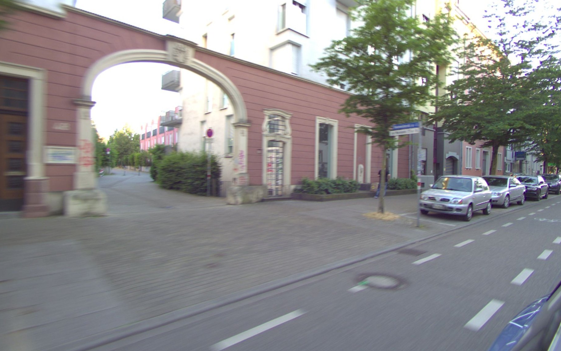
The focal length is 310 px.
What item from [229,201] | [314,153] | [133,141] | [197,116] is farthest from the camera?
[133,141]

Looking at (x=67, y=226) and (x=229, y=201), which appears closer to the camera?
(x=67, y=226)

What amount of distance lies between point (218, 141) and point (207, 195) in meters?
4.42

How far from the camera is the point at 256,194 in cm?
1215

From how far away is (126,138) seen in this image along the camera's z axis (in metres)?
70.7

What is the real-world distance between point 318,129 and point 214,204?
630cm

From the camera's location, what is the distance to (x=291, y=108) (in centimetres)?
1370

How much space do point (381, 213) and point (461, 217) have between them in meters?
2.90

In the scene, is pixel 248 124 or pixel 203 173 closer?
pixel 248 124

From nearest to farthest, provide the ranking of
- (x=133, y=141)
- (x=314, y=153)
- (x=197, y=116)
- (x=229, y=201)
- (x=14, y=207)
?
(x=14, y=207) < (x=229, y=201) < (x=314, y=153) < (x=197, y=116) < (x=133, y=141)

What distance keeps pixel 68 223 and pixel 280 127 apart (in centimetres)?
909

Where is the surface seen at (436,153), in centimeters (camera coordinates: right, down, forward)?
(1303, -175, 2584)

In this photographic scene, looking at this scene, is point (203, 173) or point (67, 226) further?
point (203, 173)

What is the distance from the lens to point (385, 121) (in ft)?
33.8

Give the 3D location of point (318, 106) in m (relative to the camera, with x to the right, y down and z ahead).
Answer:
(1.87, -3.22, 14.92)

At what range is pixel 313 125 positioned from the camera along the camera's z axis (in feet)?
48.1

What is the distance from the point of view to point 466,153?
28965 mm

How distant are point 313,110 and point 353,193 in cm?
429

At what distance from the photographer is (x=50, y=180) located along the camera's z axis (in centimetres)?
787

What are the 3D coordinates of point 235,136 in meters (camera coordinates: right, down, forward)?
(-1.81, -1.51, 12.10)

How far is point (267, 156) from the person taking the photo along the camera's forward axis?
15.1 metres

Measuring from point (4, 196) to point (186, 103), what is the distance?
14.8 meters

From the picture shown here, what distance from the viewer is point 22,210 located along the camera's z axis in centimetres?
758
